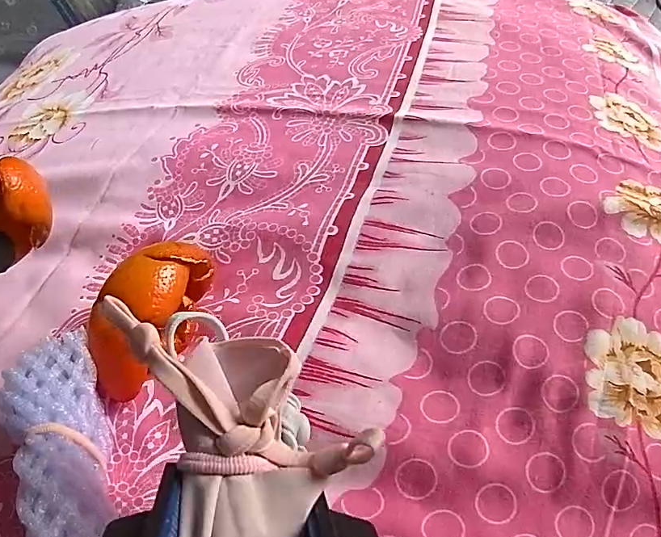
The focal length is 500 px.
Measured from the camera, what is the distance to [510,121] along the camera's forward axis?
0.264m

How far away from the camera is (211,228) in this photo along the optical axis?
0.260 meters

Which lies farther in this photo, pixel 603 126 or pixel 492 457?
pixel 603 126

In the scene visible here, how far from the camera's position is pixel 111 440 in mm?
185

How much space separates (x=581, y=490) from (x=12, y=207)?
9.55 inches

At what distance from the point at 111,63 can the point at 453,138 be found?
1.141 ft

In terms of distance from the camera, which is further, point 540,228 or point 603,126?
point 603,126

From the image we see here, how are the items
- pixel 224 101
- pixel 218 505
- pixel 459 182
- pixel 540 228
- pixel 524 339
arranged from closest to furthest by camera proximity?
pixel 218 505 → pixel 524 339 → pixel 540 228 → pixel 459 182 → pixel 224 101

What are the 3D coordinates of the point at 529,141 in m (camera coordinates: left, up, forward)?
(-0.108, 0.070, 0.248)

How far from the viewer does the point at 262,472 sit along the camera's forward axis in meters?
0.100

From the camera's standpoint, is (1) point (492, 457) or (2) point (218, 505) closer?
(2) point (218, 505)

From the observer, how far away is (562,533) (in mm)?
136

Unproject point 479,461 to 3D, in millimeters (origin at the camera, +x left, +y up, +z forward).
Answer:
(-54, -64, 158)

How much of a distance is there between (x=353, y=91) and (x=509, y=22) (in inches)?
5.98

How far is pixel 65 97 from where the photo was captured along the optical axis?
0.408 metres

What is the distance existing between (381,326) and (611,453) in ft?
0.347

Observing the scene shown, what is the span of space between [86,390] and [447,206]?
0.181 meters

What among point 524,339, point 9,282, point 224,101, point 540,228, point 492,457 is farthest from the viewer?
point 224,101

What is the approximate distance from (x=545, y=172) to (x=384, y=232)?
3.57 inches

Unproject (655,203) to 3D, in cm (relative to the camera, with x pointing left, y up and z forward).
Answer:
(-16.7, 4.0, 21.3)

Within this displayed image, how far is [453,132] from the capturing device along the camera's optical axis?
0.263 meters

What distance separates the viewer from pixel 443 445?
0.165 m

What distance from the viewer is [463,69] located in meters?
0.305
